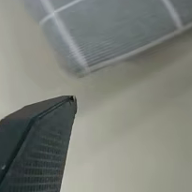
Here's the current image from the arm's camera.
[request] Can you estimate how far point [129, 21] is from point [181, 58], in inches?
[reply] 1.0
[request] Can you estimate how far point [190, 96] is from point [75, 32], in inches?
[reply] 2.0
[request] Can you estimate how far point [8, 138] is from point [175, 10], in inches?
[reply] 3.5
[request] Camera distance of point [190, 96], in inches?
[reply] 5.2
[request] From the camera's viewpoint, is point [8, 138] closer in than point [129, 21]? (Y/N)
[reply] Y
[request] How much distance separates the camera from point [181, 58], in inches?
[reply] 5.7
